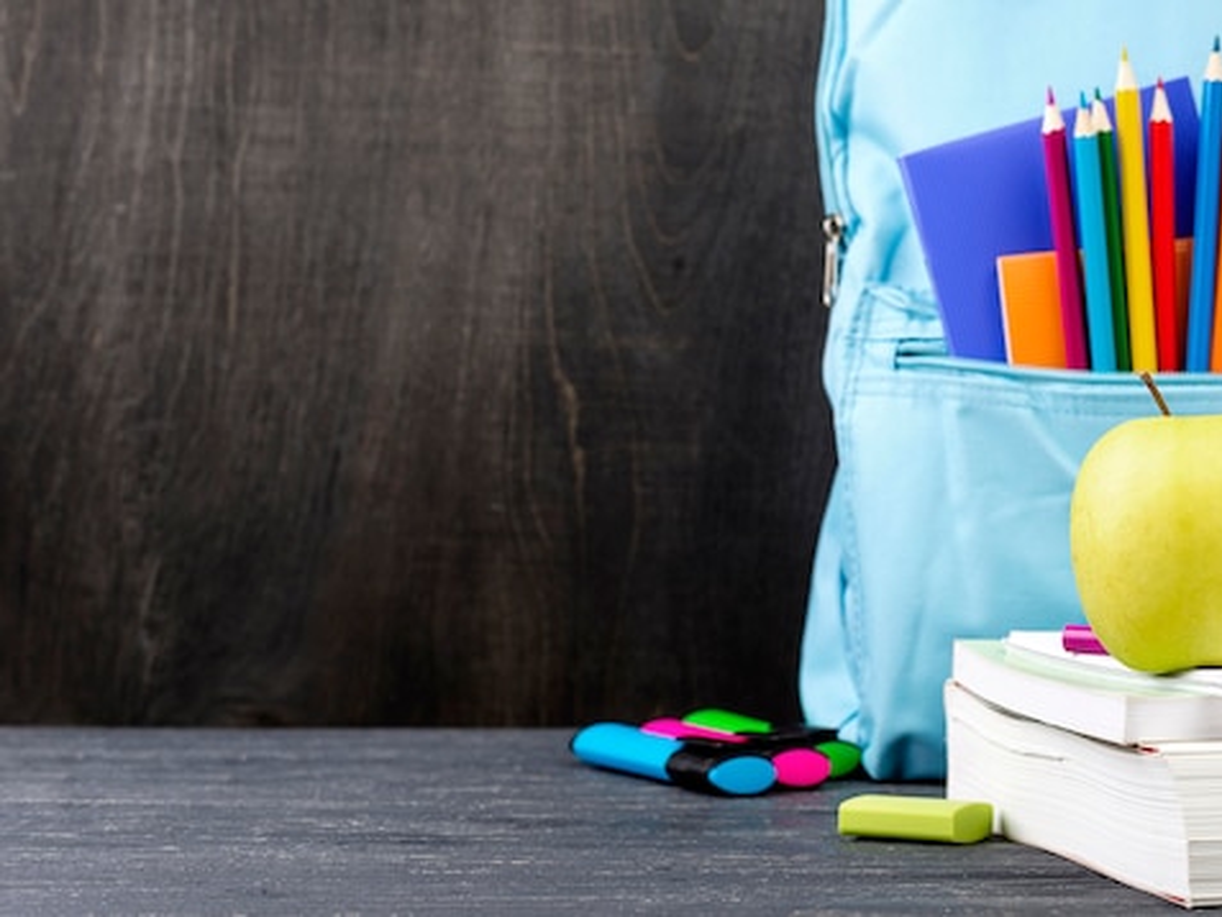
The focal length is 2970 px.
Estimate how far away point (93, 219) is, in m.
1.356
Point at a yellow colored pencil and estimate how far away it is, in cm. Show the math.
Location: (1136, 219)
Edge pixels: (1125, 52), (1143, 370)
Size in the image = sqrt((1143 - 1125)**2 + (370 - 52)**2) = 319 px
Actual size ~ 12.4 cm
Depth = focal length * actual size / size in the image = 2970 * 12.4 / 319 = 115.4 cm
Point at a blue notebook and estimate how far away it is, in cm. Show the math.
Location: (1005, 216)
Edge pixels: (926, 267), (1189, 88)
Size in the image = sqrt((1189 - 926)**2 + (267 - 88)**2) = 318 px
Actual size ~ 12.6 cm
Depth = focal length * actual size / size in the image = 2970 * 12.6 / 318 = 117.7 cm
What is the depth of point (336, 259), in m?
1.364
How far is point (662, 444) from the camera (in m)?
1.379
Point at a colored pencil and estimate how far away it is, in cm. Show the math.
Location: (1205, 216)
Edge pixels: (1197, 370), (1215, 39)
Size in the image = sqrt((1215 - 1197)**2 + (370 - 39)**2) = 331 px
Actual size ~ 12.9 cm
Depth = focal length * actual size / size in the image = 2970 * 12.9 / 331 = 115.7 cm
